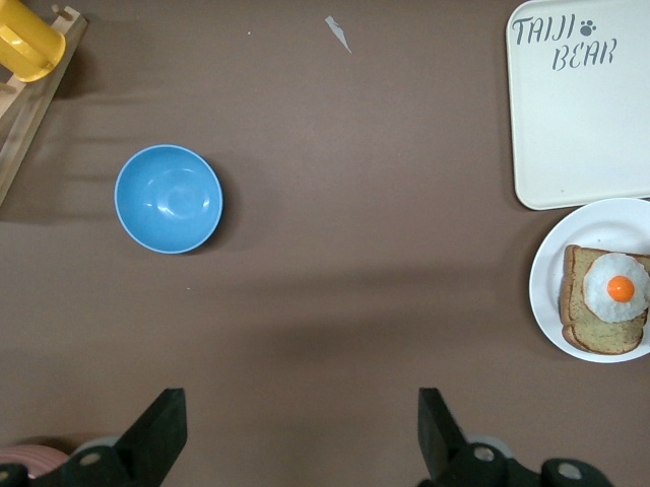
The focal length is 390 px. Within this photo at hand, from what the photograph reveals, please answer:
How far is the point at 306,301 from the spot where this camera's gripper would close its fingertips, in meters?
0.386

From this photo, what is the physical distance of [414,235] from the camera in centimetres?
53.7

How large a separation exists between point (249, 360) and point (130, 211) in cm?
25.8

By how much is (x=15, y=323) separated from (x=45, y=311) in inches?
1.86

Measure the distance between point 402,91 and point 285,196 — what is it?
0.677ft

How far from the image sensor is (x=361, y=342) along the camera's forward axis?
556mm

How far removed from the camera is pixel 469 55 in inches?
19.98

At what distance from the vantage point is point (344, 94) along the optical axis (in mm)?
515

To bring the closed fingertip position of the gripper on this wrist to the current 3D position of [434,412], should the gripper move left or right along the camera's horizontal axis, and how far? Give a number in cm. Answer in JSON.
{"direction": "right", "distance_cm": 4.5}

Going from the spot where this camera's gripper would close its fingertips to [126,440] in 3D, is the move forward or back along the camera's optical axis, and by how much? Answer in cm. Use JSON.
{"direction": "back", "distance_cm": 4.9}

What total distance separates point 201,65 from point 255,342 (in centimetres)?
38.2

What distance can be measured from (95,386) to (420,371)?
0.472 meters

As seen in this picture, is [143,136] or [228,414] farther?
[228,414]

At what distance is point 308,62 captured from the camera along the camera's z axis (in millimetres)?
511

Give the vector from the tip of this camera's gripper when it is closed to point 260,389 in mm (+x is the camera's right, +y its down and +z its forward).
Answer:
(-87, 142, 402)

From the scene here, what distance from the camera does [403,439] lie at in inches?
22.55

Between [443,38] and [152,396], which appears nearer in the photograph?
[443,38]

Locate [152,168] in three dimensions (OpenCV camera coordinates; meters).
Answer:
(-0.224, -0.101, 0.501)

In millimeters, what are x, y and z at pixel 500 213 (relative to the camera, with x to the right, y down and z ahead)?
(233, -47, 532)

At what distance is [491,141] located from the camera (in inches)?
20.49

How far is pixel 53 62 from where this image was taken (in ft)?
1.469

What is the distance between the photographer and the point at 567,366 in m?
0.557

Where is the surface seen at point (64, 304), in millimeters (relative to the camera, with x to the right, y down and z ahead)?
(-375, 81, 555)

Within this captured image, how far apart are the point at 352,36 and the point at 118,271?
45.0 cm

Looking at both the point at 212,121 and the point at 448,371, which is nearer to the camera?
the point at 212,121
